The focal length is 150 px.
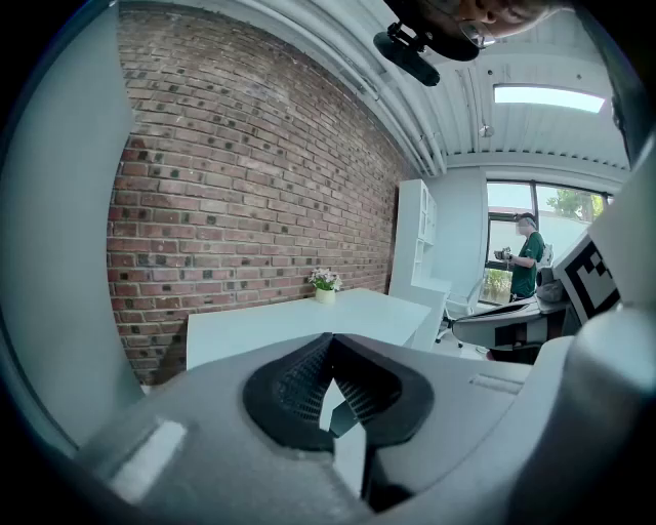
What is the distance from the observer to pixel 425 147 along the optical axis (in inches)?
67.81

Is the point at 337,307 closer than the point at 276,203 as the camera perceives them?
No

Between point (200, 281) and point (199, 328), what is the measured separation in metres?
0.21

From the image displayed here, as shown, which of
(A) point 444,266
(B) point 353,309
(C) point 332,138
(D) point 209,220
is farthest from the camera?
(A) point 444,266

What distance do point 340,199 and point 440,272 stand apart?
2227mm

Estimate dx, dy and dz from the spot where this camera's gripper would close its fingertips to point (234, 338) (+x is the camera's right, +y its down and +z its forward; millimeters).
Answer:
(-327, 216, 329)

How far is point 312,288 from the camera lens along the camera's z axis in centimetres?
98.3

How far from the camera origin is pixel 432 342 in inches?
52.89

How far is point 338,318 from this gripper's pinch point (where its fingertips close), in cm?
63.8

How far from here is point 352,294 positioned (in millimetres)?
1102

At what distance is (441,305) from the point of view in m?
1.31

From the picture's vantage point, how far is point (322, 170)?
2.984ft

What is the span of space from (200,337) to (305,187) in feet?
2.86

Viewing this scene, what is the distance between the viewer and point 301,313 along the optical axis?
0.72 metres

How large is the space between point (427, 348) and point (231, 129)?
233.3cm

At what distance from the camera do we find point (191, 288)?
52.0 cm

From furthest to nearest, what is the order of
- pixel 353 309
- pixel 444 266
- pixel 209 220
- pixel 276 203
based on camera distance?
pixel 444 266 → pixel 353 309 → pixel 276 203 → pixel 209 220

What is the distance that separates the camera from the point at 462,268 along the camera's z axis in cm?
202.1

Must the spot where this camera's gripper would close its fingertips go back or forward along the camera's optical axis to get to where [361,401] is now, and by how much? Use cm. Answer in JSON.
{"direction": "back", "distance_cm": 3.9}

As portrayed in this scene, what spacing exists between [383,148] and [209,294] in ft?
6.35

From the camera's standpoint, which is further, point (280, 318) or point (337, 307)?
point (337, 307)

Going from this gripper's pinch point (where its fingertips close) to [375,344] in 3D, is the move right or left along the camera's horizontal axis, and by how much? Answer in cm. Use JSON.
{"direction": "right", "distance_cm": 2.1}

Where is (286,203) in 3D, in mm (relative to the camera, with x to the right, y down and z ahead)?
(-227, -297, 783)

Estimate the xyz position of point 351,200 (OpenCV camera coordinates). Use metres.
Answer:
(0.168, -0.449, 1.135)

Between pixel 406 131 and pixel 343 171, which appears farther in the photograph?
pixel 406 131

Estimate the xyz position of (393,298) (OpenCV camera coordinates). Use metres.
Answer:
(0.468, 0.293, 1.065)

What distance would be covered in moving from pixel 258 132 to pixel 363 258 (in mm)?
1170
